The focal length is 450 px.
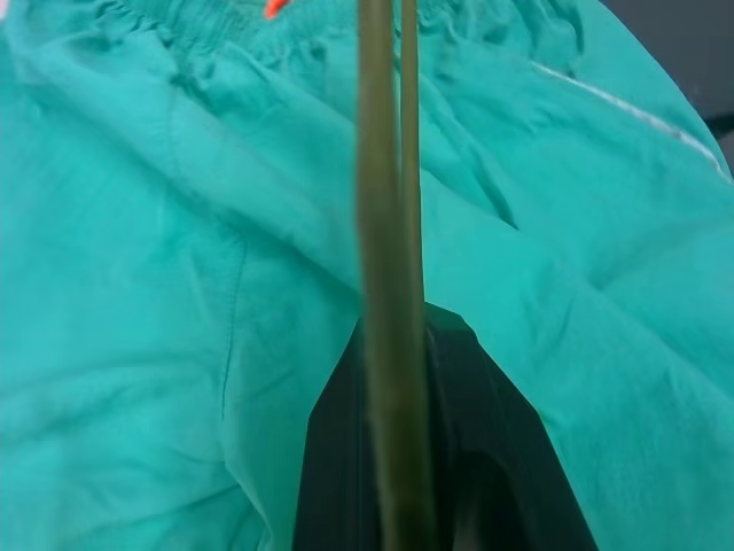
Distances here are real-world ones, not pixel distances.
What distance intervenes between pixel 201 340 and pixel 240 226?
4.1 centimetres

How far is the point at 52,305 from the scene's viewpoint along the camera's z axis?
16.5cm

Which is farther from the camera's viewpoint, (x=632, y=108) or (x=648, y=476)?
(x=632, y=108)

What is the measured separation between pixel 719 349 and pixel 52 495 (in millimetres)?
197

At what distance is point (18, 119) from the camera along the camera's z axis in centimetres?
20.2

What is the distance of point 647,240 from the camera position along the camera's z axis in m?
0.15

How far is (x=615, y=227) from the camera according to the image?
15.4cm

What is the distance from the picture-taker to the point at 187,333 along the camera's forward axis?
149mm

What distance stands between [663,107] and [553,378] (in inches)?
5.16

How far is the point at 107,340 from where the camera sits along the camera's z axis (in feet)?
0.51

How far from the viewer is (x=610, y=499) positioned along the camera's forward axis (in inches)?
4.08

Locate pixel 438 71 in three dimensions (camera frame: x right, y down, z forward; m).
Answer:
(0.029, -0.082, 0.179)

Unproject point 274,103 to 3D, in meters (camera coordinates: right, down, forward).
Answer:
(-0.036, -0.068, 0.177)

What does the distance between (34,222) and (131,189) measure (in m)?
0.04

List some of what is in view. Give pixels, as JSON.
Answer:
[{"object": "wire", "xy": [390, 231]}]

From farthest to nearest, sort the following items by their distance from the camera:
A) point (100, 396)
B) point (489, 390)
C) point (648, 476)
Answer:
1. point (100, 396)
2. point (648, 476)
3. point (489, 390)

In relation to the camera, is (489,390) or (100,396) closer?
(489,390)

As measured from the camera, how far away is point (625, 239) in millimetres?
151
